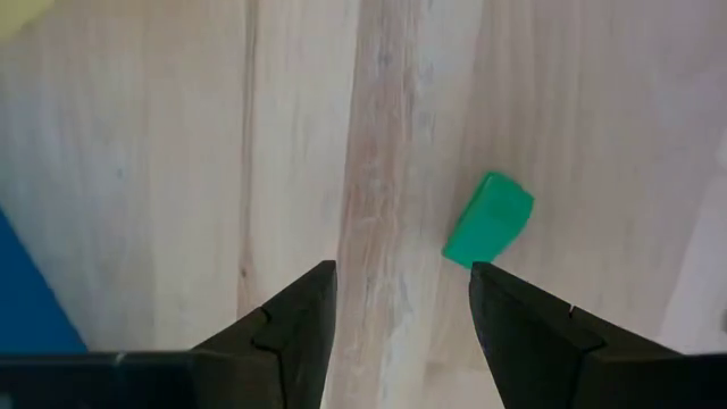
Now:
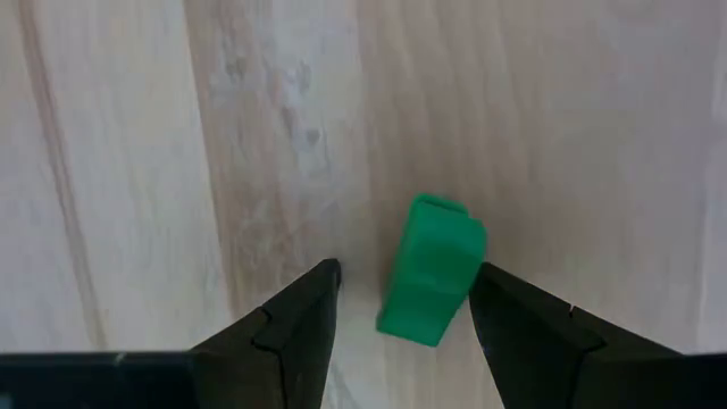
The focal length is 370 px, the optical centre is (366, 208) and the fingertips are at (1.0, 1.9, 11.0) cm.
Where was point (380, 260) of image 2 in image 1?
[452, 211]
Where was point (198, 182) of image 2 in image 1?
[340, 131]
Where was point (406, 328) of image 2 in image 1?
[462, 257]
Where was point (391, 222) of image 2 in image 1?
[466, 184]
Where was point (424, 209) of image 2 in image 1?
[492, 182]
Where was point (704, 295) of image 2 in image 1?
[682, 280]
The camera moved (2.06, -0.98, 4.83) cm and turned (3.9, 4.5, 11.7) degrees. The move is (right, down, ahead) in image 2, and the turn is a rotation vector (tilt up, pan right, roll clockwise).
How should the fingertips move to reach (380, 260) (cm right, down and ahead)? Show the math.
Same point in image 1: (452, 211)
Lens distortion: small
With the camera's turn undone = (452, 211) rotated by (-3.9, -4.5, -11.7) degrees = (424, 221)
Parallax in x = 424 - 380 = 44 px
Pixels from centre = 424 - 366 = 58 px
Depth = (focal length * move right - pixels from centre * move ahead) / parallax = (370 * 2.06 - 58 * 4.83) / 44 = (762.2 - 280.14) / 44 = 482.06 / 44 = 11.0 cm
Right of the camera = (x - centre x) * depth / focal length = (380 - 366) * 11.0 / 370 = 0.4 cm
Down from the camera = (y - centre y) * depth / focal length = (260 - 208) * 11.0 / 370 = 1.5 cm
From the fingertips = (right, down, depth) - fingertips = (0.4, 1.5, 11.0) - (1.0, 1.9, 11.0) = (-0.6, -0.4, 0.0) cm
Between the fingers? yes
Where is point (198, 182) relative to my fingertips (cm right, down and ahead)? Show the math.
Same point in image 1: (340, 131)
Lens distortion: small
With the camera's turn undone = (340, 131) rotated by (-3.9, -4.5, -11.7) degrees = (299, 166)
Parallax in x = 299 - 198 = 101 px
Pixels from centre = 299 - 366 = -67 px
Depth = (focal length * move right - pixels from centre * move ahead) / parallax = (370 * 2.06 - (-67) * 4.83) / 101 = (762.2 - (-323.61)) / 101 = 1085.81 / 101 = 10.8 cm
Right of the camera = (x - centre x) * depth / focal length = (198 - 366) * 10.8 / 370 = -4.9 cm
Down from the camera = (y - centre y) * depth / focal length = (182 - 208) * 10.8 / 370 = -0.8 cm
From the fingertips = (right, down, depth) - fingertips = (-4.9, -0.8, 10.8) - (1.0, 1.9, 11.0) = (-5.9, -2.7, -0.2) cm
Between the fingers? no
